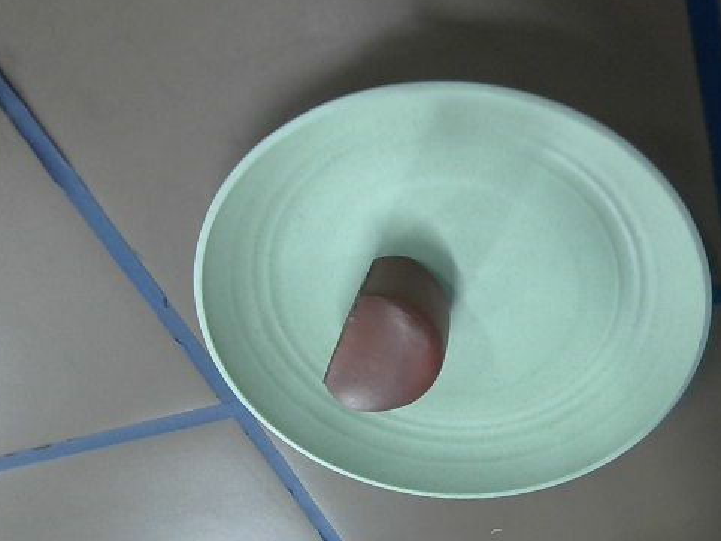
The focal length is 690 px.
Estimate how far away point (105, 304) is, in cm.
30.5
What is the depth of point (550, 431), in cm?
31.9
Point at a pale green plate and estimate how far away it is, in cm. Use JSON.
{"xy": [565, 245], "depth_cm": 26.9}
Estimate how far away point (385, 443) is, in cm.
32.8
